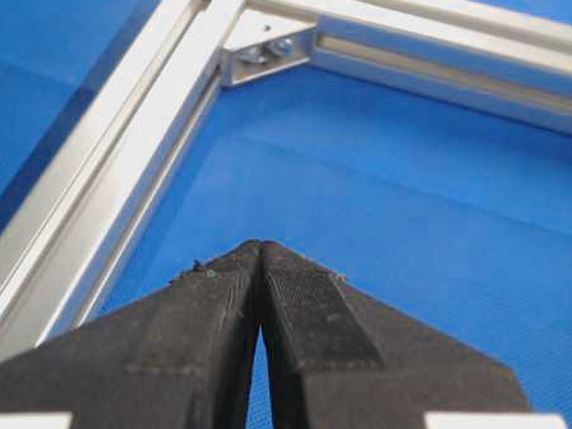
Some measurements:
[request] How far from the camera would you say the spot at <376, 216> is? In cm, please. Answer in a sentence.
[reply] The camera is separated from the spot at <376, 216> by 29.2 cm.
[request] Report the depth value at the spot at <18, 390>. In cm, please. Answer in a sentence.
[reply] The spot at <18, 390> appears at a camera distance of 7.3 cm.
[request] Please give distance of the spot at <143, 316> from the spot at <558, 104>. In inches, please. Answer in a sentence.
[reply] The spot at <143, 316> and the spot at <558, 104> are 10.4 in apart.
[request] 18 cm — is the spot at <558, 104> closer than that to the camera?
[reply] no
